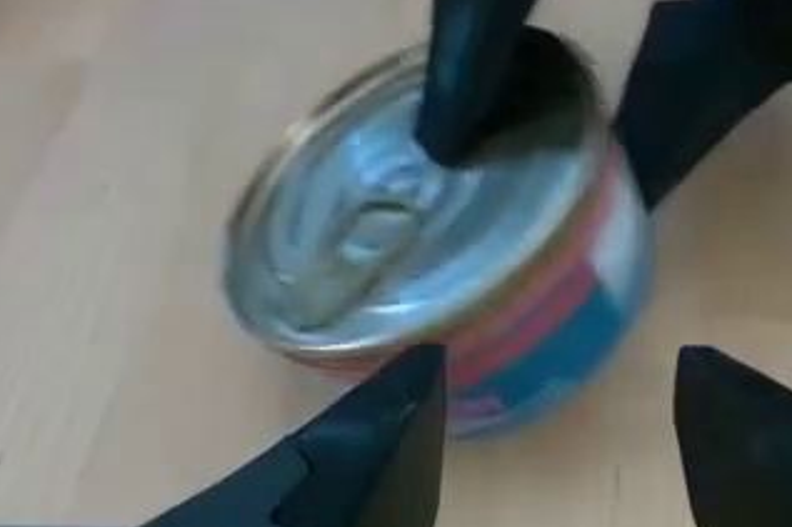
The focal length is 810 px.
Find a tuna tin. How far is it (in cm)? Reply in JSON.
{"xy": [483, 258], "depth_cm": 13.5}
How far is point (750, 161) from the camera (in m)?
0.234
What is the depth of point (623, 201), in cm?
15.1
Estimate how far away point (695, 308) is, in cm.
20.3
